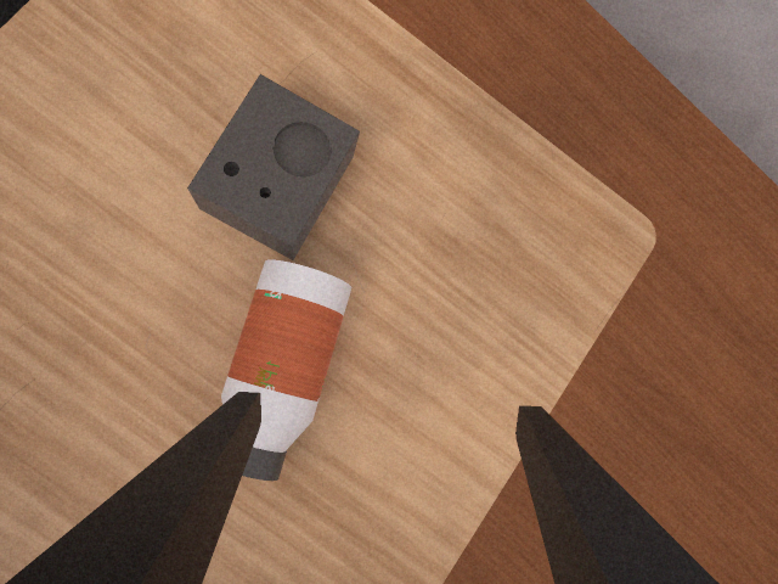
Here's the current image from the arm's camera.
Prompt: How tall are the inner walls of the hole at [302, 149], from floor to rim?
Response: 0.4 centimeters

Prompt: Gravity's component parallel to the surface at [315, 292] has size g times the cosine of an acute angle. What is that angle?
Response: 75 degrees

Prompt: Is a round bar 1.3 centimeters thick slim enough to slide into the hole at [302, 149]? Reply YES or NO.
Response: YES

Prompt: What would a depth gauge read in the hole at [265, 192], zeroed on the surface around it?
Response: 1.0 centimeters

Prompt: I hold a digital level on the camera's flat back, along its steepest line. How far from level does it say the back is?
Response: 12 degrees

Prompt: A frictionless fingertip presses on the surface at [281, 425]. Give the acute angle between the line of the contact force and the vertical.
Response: 36 degrees

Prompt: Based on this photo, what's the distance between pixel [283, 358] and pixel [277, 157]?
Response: 10.0 centimeters

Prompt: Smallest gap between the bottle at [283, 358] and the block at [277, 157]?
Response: 0.9 centimeters

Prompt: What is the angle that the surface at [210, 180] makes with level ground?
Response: 0 degrees

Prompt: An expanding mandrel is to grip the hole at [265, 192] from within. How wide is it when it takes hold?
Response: 0.5 centimeters

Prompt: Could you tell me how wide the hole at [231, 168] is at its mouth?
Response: 0.7 centimeters

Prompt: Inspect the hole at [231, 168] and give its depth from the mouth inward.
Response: 0.7 centimeters

